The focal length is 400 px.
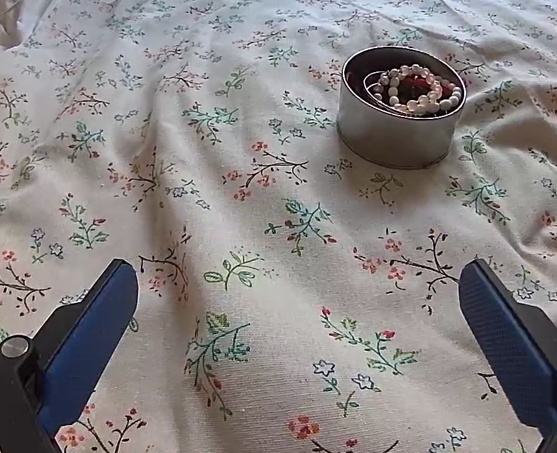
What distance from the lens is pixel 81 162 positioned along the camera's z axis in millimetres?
302

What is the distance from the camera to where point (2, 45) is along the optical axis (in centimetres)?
44.7

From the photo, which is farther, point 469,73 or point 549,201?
point 469,73

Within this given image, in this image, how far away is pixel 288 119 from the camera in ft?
1.02

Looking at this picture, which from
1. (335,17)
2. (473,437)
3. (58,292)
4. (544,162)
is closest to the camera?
(473,437)

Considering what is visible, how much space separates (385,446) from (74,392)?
11.9cm

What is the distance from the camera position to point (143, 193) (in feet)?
0.96

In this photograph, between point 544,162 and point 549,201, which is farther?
point 544,162

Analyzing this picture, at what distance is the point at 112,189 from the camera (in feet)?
0.98

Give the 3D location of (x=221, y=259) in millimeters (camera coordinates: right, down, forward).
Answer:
(-31, 18, 215)

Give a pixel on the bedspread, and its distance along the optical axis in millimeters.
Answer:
[233, 221], 255 millimeters

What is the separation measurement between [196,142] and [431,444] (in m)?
0.26

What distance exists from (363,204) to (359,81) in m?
0.11

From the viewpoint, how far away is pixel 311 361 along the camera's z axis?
17.4 cm

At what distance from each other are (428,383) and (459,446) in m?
0.04

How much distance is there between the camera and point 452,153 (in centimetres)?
29.2

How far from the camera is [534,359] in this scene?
6.7 centimetres

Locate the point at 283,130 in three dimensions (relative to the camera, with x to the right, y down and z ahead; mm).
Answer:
(4, -74, 305)

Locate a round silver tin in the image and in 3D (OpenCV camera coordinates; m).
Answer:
(398, 134), at (0.084, -0.063, 0.266)
